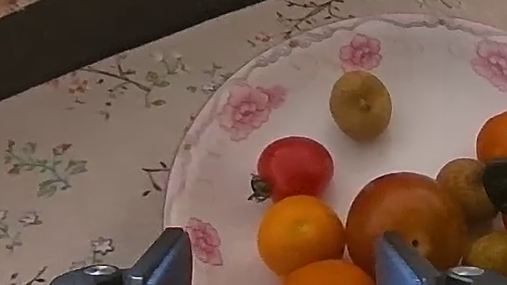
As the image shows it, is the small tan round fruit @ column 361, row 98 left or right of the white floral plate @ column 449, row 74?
left

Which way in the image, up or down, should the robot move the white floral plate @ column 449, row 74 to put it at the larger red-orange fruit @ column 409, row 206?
down

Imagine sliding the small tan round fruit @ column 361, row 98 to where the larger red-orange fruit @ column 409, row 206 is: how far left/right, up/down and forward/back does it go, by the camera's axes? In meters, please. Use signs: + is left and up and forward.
[-0.010, -0.037, -0.052]

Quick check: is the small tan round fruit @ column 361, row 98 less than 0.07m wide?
yes

